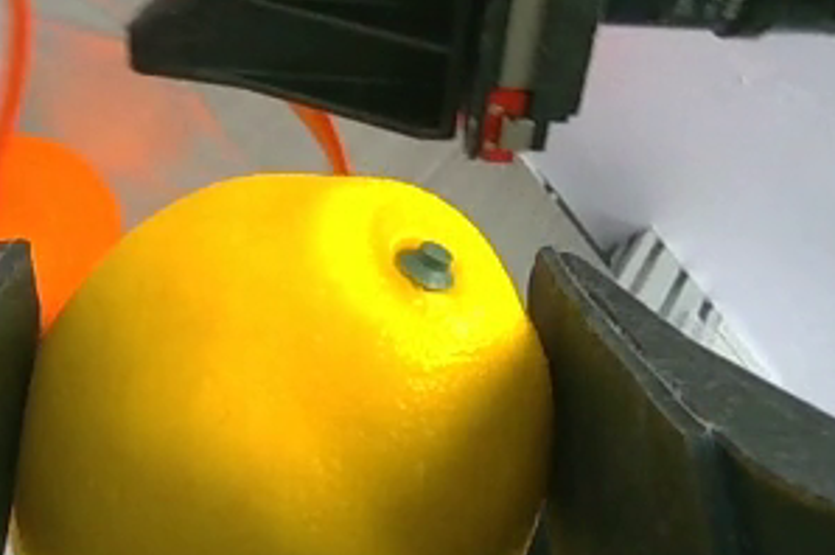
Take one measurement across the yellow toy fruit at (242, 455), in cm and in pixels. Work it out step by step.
Physical size ≈ 5.9 cm
Opposite edges: (24, 436), (546, 483)
Size in pixels = sqrt((546 - 24)^2 + (483 - 436)^2) = 524 px
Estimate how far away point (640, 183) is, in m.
0.82
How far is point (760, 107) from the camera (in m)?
0.75
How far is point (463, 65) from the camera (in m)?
0.24
